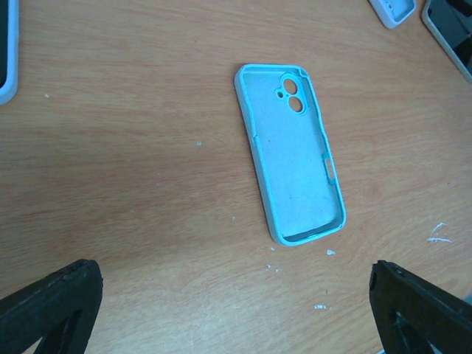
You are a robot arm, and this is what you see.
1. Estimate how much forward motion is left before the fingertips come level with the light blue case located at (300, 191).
About 0.144 metres.
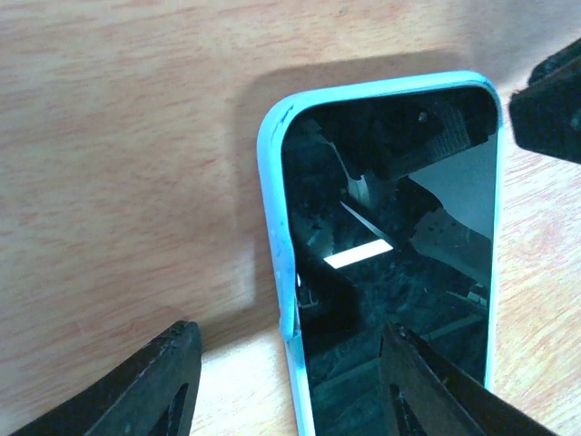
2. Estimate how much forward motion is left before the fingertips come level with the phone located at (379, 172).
About 0.023 metres.
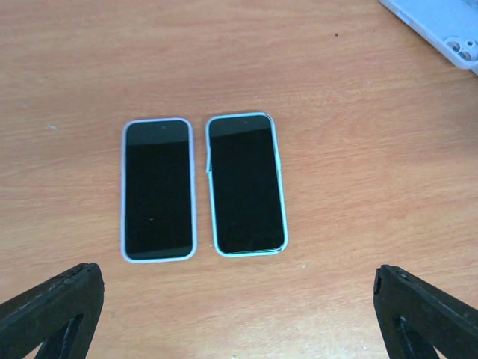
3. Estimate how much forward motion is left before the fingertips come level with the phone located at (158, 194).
About 0.194 metres.
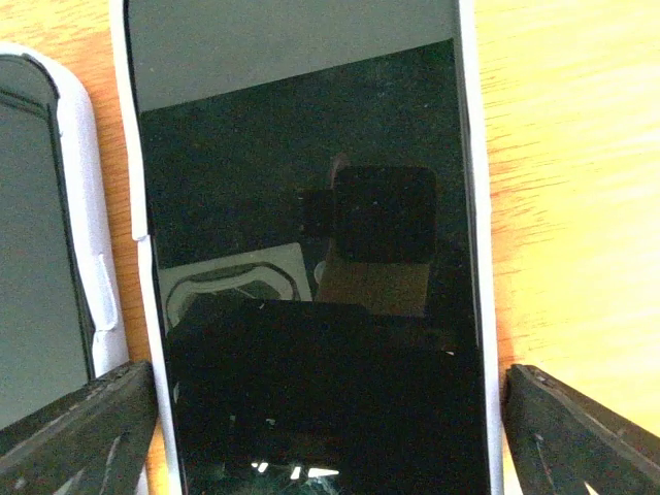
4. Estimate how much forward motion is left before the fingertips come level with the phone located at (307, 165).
About 0.016 metres.
